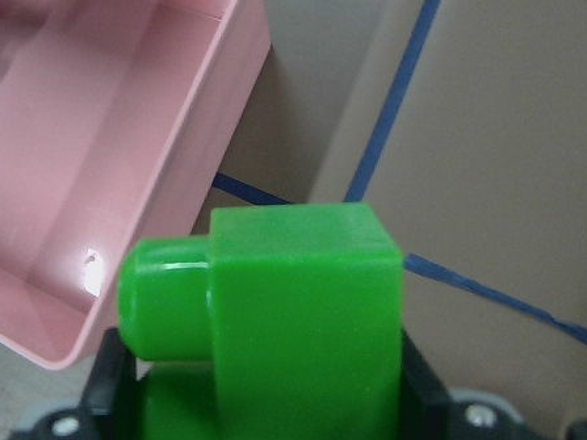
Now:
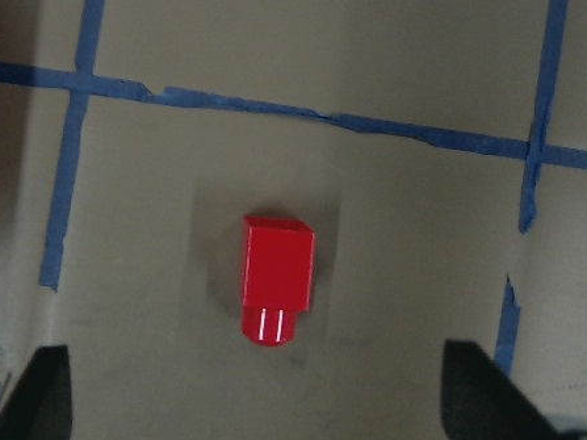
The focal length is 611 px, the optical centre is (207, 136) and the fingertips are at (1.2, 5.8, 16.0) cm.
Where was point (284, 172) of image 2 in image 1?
[508, 365]
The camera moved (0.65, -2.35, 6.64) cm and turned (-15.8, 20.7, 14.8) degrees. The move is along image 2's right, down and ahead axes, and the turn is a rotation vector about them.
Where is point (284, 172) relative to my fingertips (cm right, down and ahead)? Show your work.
In image 1: (508, 365)
Lens distortion: small
Corrected for the turn = (508, 365) rotated by (15.8, -20.7, -14.8) degrees = (280, 128)
Disparity in y = 128 − 172 = -44 px
Pixels from centre = 128 − 136 = -8 px
Depth = (focal length × move down − pixels from centre × move ahead) / disparity = (611 × (-2.35) − (-8) × 6.64) / (-44) = (-1435.85 − (-53.12)) / (-44) = -1382.73 / (-44) = 31.4 cm
Right of the camera = (x − centre x) × depth / focal length = (284 − 207) × 31.4 / 611 = 4.0 cm
Down from the camera = (y − centre y) × depth / focal length = (172 − 136) × 31.4 / 611 = 1.9 cm
From the fingertips = (right, down, depth) − fingertips = (4.0, 1.9, 31.4) − (1.2, 5.8, 16.0) = (2.8, -3.9, 15.4) cm
Between the fingers? no
